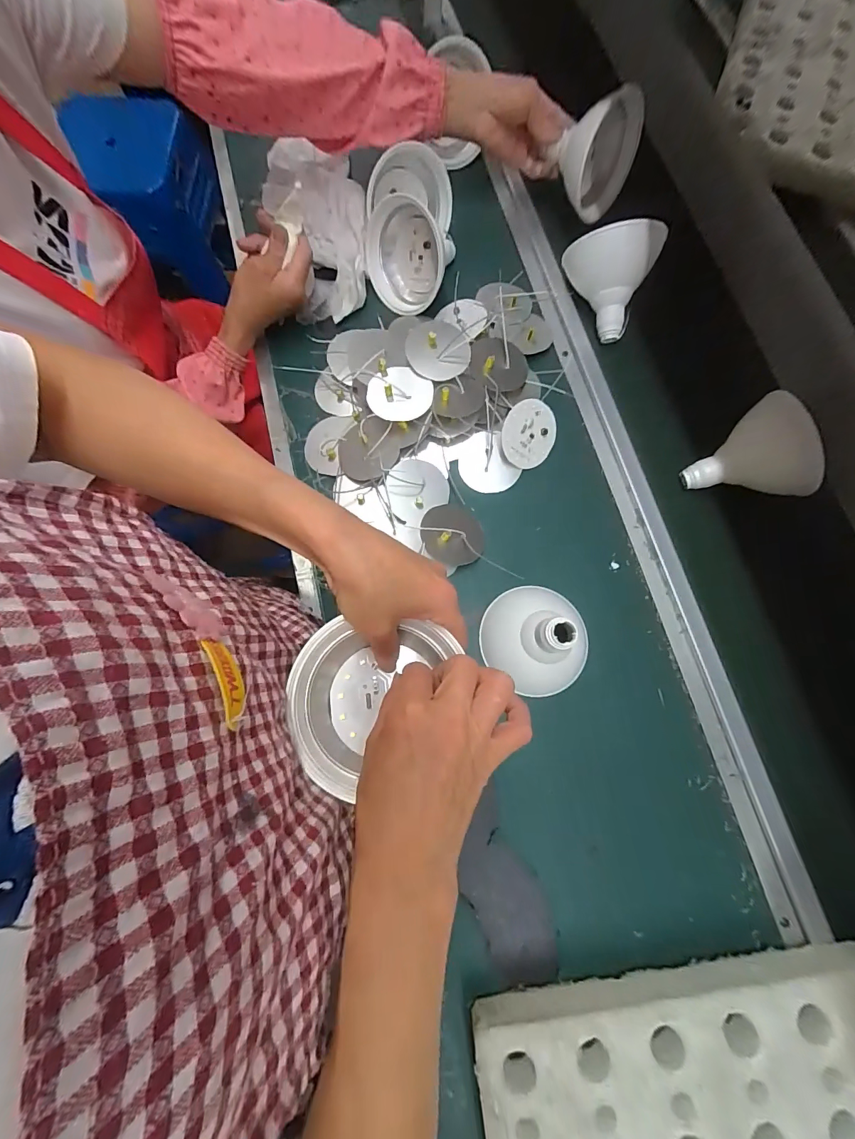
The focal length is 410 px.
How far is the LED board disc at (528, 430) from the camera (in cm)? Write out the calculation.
Opposite edges: (528, 398), (528, 470)
True size ≈ 8.3 cm
Apparent size = 470 - 398 = 72 px
Distance from the camera = focal length · true size / apparent size = 410 · 8.3 / 72 = 47.3 cm
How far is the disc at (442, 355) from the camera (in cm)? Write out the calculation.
Opposite edges: (404, 351), (471, 351)
True size ≈ 7.6 cm
Apparent size = 471 - 404 = 67 px
Distance from the camera = focal length · true size / apparent size = 410 · 7.6 / 67 = 46.5 cm
